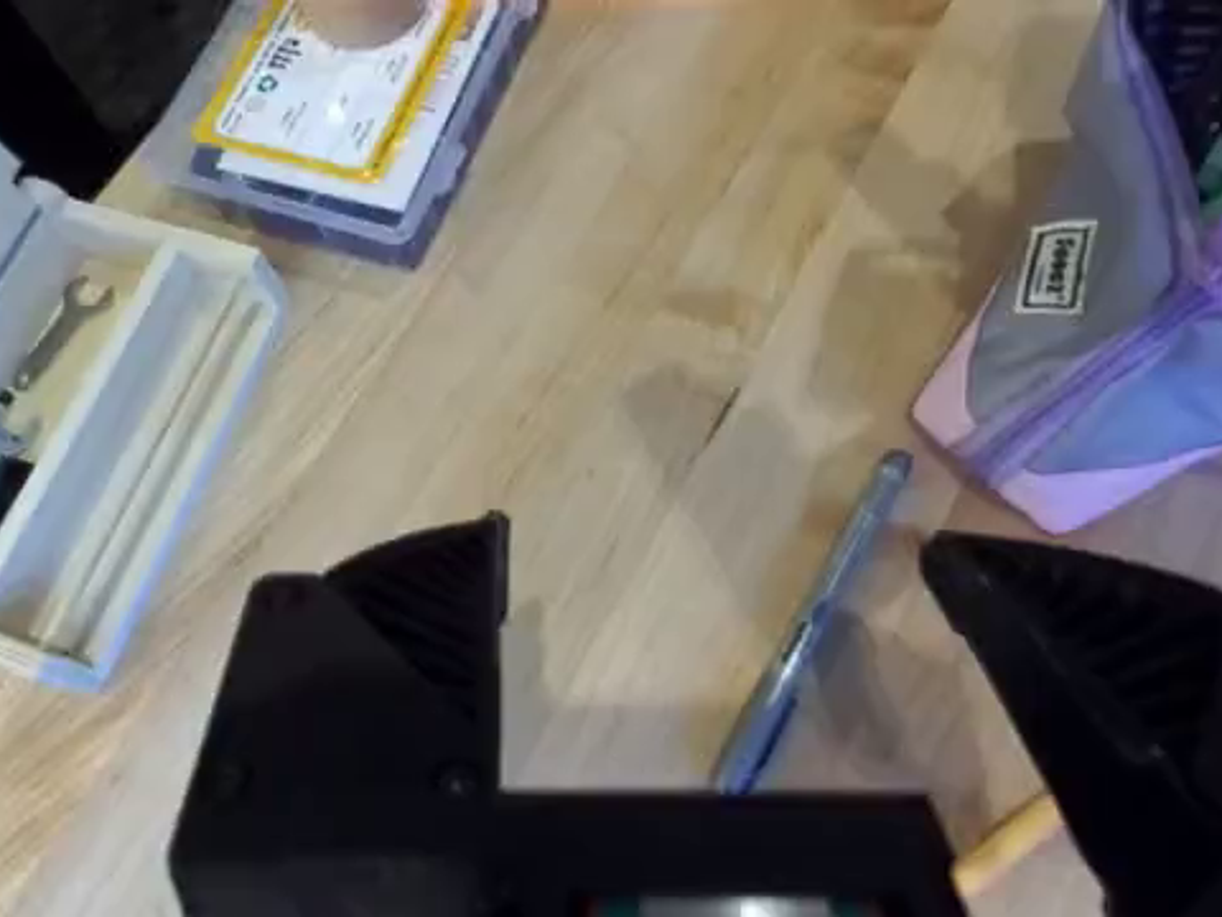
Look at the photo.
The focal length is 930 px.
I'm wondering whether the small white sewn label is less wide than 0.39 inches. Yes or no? No
